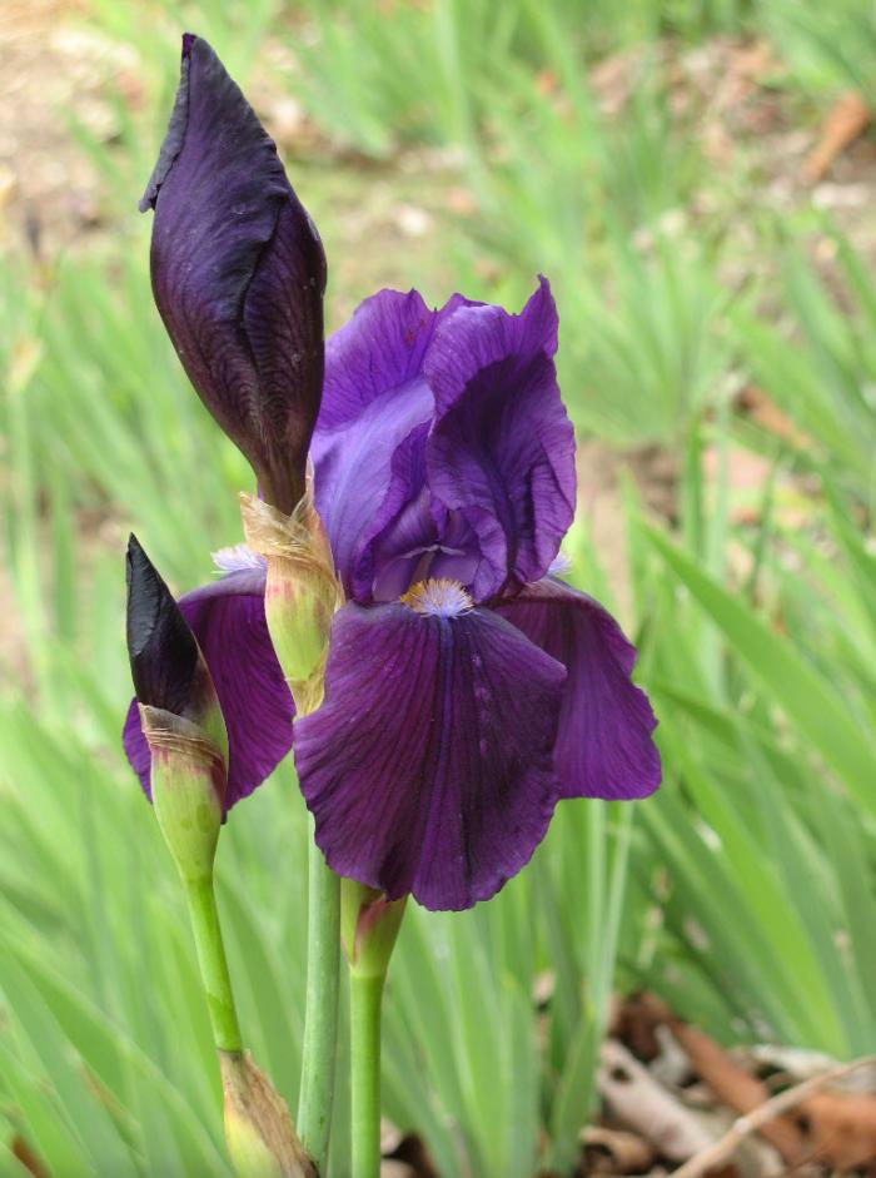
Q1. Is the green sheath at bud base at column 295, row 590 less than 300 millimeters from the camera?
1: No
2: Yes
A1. 1

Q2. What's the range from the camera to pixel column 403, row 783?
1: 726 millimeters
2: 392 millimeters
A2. 2

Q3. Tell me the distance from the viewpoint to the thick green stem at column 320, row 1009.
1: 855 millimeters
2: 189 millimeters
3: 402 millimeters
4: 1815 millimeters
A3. 3

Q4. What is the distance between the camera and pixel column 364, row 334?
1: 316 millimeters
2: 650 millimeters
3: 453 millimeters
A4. 3

